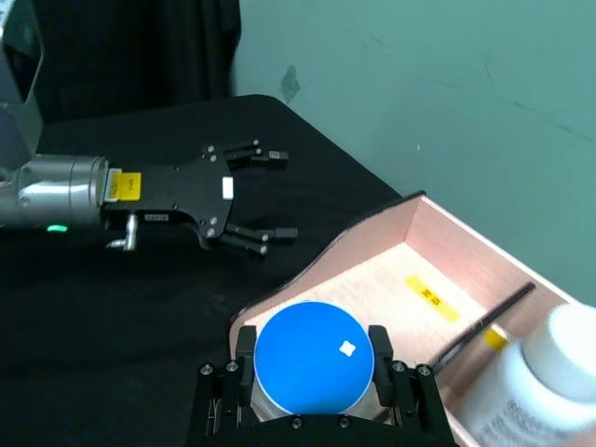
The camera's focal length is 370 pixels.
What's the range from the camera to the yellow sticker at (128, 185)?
0.281 m

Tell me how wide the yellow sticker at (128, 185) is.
0.022 m

